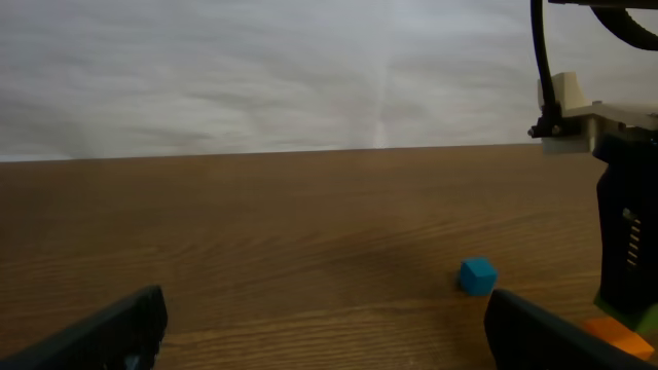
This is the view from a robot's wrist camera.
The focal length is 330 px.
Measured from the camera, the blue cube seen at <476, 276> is 13in away.
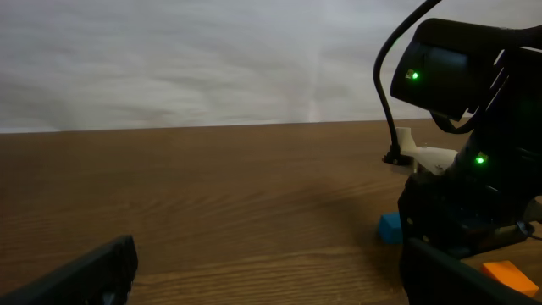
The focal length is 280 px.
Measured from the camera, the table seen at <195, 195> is 16in away.
